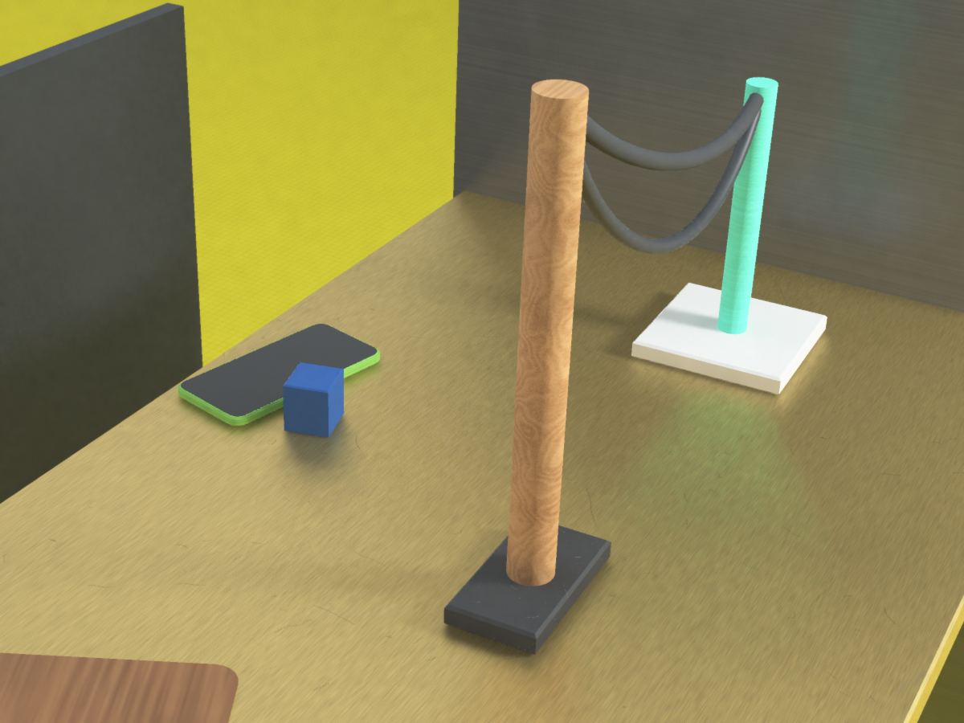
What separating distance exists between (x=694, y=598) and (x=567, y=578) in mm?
80

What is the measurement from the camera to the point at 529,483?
37.12 inches

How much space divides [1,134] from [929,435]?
0.843 m

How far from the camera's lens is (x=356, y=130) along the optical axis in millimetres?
3448

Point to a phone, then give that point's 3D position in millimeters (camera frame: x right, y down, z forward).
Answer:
[268,369], at (-159, 6, 1212)

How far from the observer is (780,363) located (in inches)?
48.61

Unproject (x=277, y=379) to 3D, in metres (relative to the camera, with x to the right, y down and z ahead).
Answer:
(-0.150, 0.013, 1.199)

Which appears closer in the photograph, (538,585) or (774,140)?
(538,585)

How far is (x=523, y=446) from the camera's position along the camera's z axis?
0.934 meters

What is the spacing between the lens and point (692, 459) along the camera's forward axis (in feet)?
3.732

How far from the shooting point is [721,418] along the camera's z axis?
46.83 inches

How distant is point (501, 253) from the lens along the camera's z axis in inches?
56.12

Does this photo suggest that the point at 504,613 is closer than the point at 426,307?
Yes

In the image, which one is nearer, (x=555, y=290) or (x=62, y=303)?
(x=555, y=290)

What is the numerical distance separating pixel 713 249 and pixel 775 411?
0.279 meters

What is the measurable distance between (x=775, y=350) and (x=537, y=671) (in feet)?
1.373

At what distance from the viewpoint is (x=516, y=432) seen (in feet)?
3.067

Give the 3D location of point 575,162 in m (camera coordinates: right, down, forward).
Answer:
(0.049, -0.104, 0.851)
